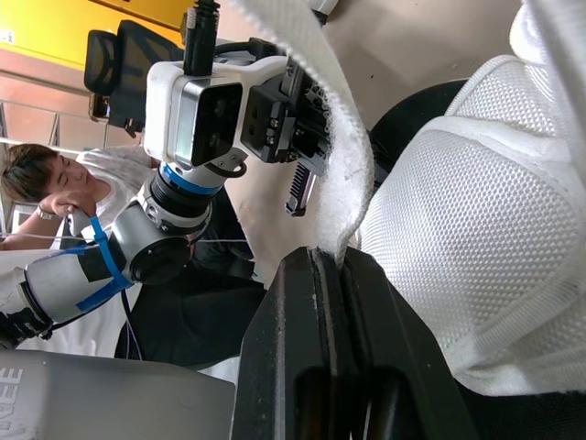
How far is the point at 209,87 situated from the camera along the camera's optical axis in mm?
173

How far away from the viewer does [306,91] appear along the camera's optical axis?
0.199 meters

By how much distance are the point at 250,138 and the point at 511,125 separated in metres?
0.142

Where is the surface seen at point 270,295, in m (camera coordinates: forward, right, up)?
(0.071, -0.005, -0.014)

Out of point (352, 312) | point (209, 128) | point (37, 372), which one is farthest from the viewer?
point (37, 372)

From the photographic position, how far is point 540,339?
0.100 m

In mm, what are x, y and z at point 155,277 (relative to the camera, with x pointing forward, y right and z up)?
(358, -139, -53)

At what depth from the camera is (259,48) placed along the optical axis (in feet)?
0.802

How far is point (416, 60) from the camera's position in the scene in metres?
0.229

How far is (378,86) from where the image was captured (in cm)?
25.7

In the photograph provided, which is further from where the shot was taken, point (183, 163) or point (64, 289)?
point (64, 289)

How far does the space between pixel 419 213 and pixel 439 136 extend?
0.103 feet

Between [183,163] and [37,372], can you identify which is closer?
[183,163]

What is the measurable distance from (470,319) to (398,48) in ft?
0.656

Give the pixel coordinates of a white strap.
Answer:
[333,137]

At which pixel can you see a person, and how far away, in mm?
(46, 183), 1025 mm

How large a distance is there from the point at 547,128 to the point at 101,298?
1.193 feet

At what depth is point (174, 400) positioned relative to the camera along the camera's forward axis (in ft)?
1.013

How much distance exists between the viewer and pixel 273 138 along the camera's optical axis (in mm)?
210
